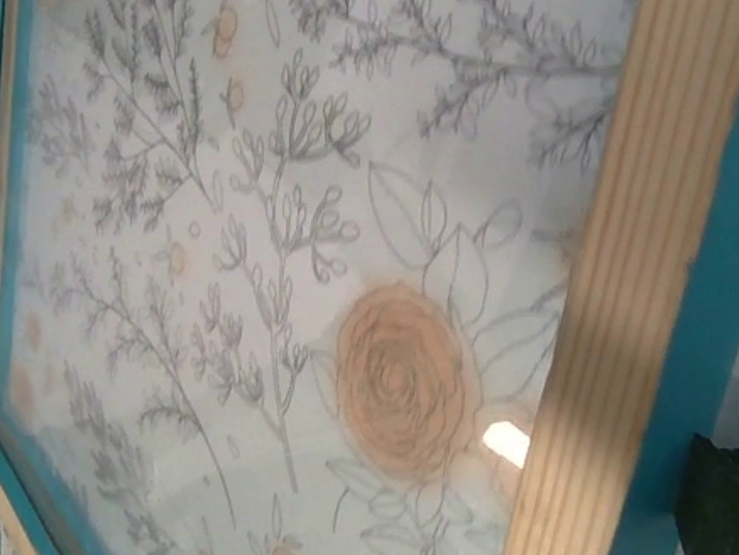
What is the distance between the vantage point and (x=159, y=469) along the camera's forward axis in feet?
0.753

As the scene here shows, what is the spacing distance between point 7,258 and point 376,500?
26.7cm

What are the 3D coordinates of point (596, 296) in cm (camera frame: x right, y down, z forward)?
(2.9, 0.2, 9.6)

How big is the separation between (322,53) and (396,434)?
0.084 meters

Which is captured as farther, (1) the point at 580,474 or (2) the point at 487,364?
(2) the point at 487,364

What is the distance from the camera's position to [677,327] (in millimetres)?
89

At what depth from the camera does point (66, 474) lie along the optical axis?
0.295 m

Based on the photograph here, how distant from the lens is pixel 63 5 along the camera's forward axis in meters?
0.282

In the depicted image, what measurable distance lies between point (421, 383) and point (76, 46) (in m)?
0.209

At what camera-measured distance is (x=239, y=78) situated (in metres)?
0.186

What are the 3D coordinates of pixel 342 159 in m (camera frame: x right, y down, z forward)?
(-0.006, -0.026, 0.157)

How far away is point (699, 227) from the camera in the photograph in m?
0.086

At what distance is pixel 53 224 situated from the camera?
29.7cm

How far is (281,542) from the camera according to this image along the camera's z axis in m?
0.180

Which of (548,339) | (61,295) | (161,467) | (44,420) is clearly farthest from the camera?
(44,420)

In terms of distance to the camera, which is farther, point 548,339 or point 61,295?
point 61,295

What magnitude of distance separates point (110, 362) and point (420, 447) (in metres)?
0.153

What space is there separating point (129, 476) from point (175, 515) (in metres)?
0.035

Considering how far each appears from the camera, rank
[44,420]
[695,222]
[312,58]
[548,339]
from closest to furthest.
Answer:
1. [695,222]
2. [548,339]
3. [312,58]
4. [44,420]

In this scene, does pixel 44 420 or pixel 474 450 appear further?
pixel 44 420

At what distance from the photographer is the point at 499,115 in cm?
12.6

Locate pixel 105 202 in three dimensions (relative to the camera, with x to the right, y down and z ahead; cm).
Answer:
(-9.5, -2.7, 25.5)
